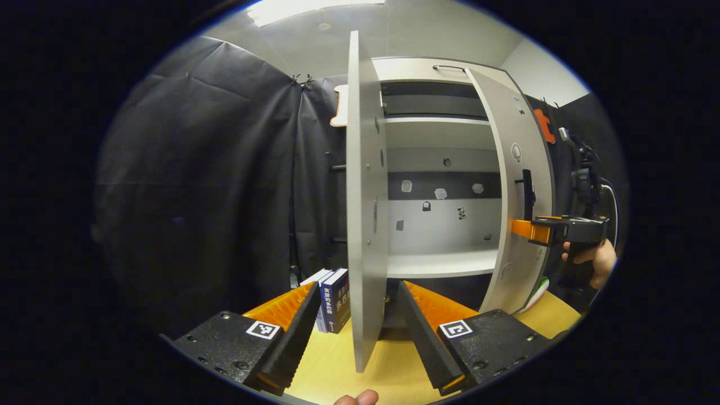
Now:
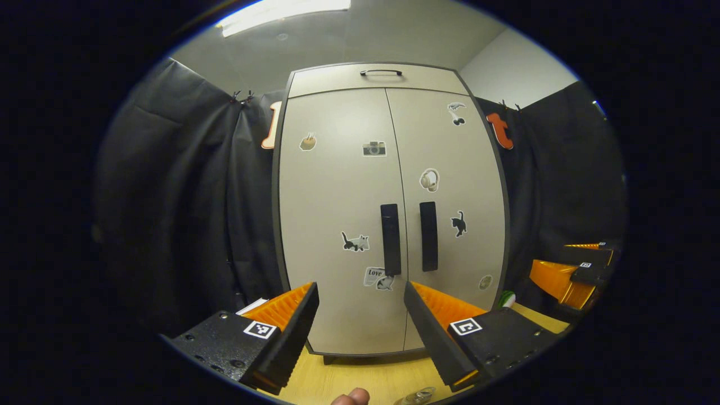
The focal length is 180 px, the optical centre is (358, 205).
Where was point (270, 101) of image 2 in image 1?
[333, 84]
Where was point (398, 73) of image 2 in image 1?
[462, 70]
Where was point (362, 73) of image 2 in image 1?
[434, 67]
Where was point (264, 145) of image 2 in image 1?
[333, 123]
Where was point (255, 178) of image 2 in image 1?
[323, 153]
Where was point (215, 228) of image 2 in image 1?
[280, 199]
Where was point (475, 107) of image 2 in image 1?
[526, 104]
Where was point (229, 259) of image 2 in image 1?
[291, 230]
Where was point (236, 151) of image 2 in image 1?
[302, 128]
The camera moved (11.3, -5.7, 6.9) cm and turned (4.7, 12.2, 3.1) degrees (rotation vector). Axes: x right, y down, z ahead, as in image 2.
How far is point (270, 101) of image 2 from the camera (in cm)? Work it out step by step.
Match in image 1: (333, 84)
Lens distortion: too large to triangulate
Depth: about 70.2 cm
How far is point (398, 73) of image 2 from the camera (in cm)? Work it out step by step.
Match in image 1: (462, 70)
Lens distortion: too large to triangulate
Depth: about 35.2 cm
